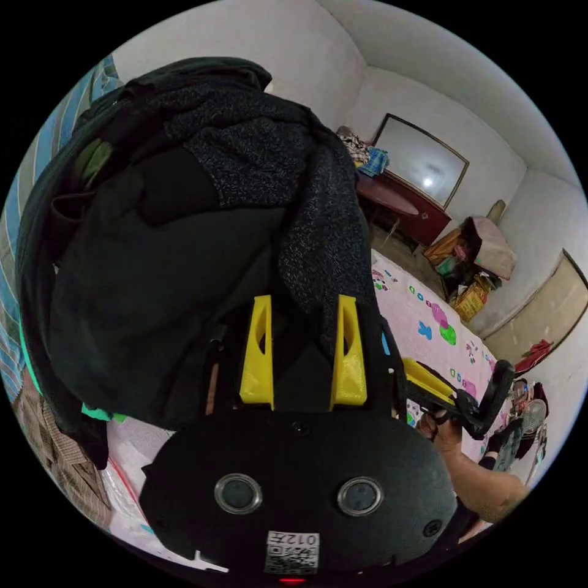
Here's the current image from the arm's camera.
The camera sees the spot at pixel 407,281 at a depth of 84 cm.
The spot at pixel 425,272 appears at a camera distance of 273 cm.
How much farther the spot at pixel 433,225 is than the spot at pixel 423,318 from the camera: 179 cm.
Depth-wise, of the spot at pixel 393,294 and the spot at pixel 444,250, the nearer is the spot at pixel 393,294.
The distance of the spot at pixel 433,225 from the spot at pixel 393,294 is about 310 cm.
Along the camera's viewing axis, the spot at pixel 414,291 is 81 cm out.
